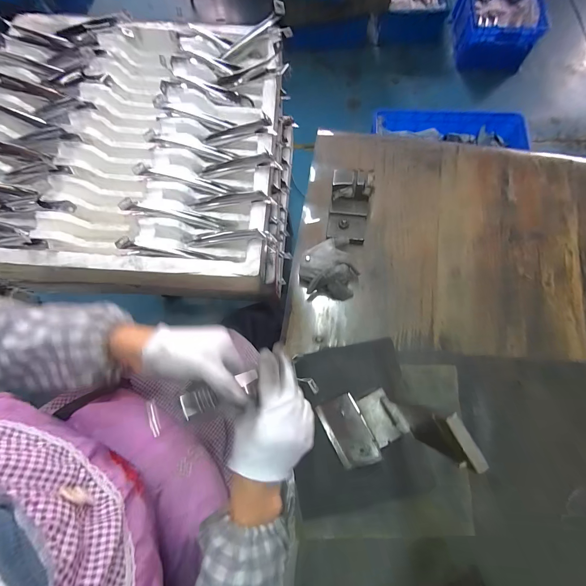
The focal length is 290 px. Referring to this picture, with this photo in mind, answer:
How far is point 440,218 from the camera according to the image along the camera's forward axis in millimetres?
498

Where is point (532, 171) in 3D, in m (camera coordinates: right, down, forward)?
(0.431, -0.218, 0.522)

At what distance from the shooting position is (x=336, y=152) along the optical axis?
55.0cm

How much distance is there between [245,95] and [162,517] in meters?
0.72

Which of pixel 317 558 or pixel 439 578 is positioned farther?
pixel 317 558

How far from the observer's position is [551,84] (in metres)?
1.71

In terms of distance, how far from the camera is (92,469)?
25.0 cm

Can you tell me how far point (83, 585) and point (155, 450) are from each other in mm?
205

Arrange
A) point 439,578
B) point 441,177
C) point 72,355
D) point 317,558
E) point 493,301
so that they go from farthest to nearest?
point 441,177 > point 493,301 > point 317,558 > point 439,578 > point 72,355

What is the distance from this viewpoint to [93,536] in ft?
0.69

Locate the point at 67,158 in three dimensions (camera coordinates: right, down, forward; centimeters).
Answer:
(-39.1, -23.3, 50.3)

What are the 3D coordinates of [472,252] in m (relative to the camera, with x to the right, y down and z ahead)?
(0.294, -0.067, 0.476)

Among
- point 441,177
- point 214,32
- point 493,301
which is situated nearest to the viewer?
point 493,301

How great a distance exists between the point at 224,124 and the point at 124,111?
0.21 meters

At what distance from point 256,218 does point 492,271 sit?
39.5cm

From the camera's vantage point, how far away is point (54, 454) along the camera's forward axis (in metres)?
0.23

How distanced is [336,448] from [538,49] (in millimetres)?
2567

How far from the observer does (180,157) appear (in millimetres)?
519

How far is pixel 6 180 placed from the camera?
516 millimetres

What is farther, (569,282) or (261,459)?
(569,282)

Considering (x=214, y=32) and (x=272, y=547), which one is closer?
(x=272, y=547)

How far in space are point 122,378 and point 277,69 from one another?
0.63 meters

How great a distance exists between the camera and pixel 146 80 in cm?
61.2
